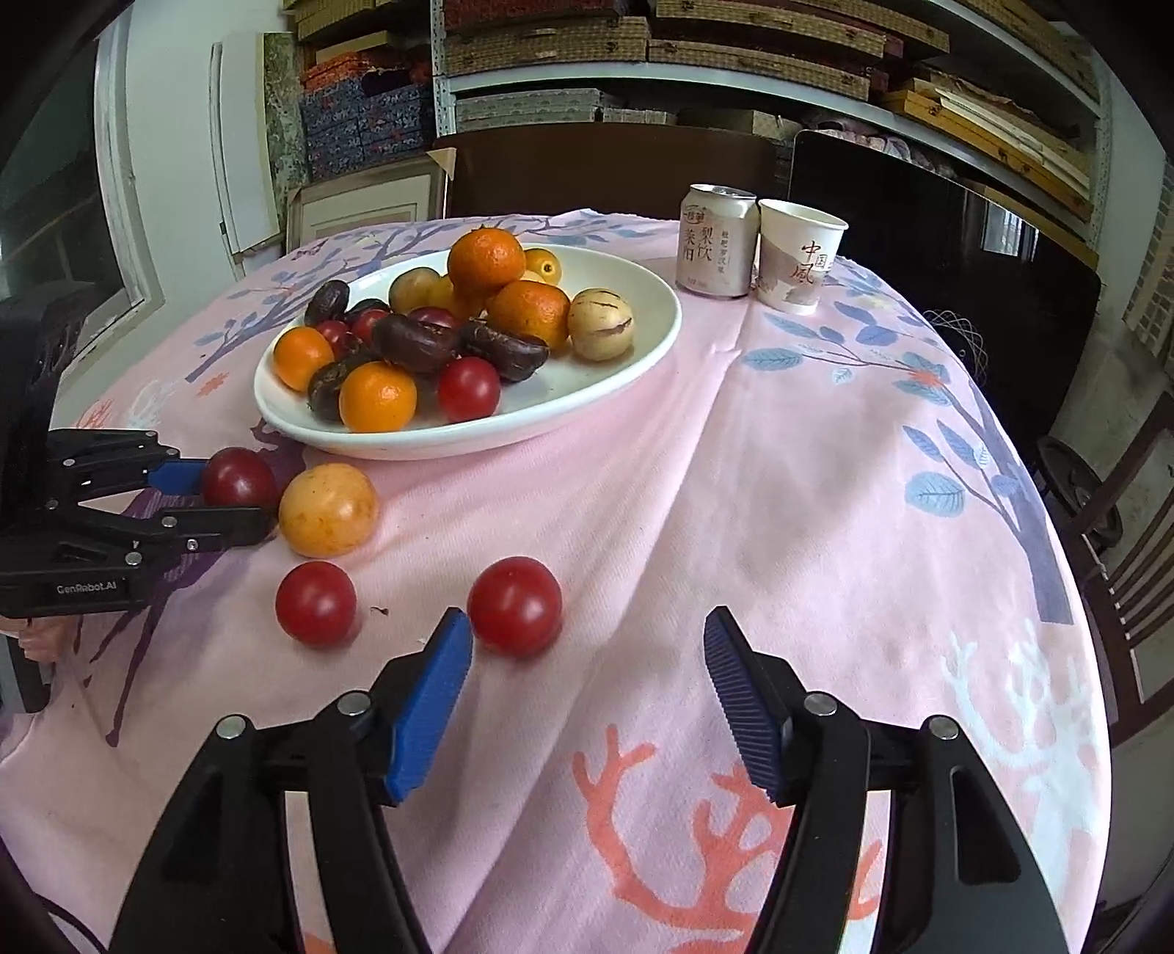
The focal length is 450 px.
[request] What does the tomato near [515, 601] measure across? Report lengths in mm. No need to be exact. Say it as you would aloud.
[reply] twenty-nine millimetres
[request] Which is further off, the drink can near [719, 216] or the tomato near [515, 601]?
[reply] the drink can
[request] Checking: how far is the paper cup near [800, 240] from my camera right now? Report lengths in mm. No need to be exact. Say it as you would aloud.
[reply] two hundred sixty-five millimetres
